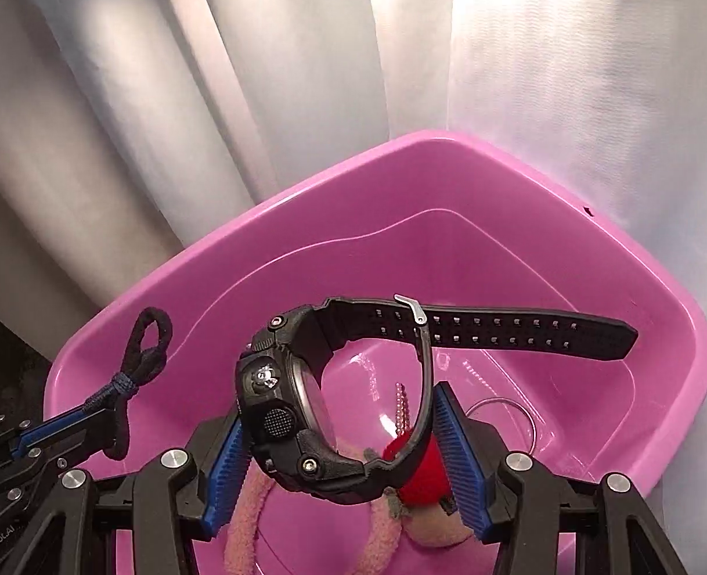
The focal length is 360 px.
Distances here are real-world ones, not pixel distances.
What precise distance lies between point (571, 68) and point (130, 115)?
0.320 meters

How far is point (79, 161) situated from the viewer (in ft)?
0.939

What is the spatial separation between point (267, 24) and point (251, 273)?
224mm

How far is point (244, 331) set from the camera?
27.1 cm

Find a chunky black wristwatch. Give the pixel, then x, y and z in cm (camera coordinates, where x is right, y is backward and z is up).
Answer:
[286,412], at (-1.9, -9.4, -3.5)

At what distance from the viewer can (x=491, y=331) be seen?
0.119m

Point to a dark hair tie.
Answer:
(144,348)

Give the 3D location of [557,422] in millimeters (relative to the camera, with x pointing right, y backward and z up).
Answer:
(181, -263, -116)

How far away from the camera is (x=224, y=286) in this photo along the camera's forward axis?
9.43 inches

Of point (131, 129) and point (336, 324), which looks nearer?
point (336, 324)

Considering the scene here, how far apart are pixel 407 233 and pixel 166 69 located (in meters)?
0.267

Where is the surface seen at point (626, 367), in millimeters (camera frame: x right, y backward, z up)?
(173, -174, -48)

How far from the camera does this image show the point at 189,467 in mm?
70

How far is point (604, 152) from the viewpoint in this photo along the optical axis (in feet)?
0.465

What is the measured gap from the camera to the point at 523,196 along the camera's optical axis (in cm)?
20.9

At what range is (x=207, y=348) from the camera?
0.852 feet

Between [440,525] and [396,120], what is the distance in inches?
12.99

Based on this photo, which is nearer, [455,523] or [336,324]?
[336,324]

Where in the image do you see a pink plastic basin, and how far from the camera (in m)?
[431, 144], 0.245 m

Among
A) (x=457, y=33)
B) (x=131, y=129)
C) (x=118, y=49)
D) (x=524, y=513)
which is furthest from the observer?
(x=131, y=129)
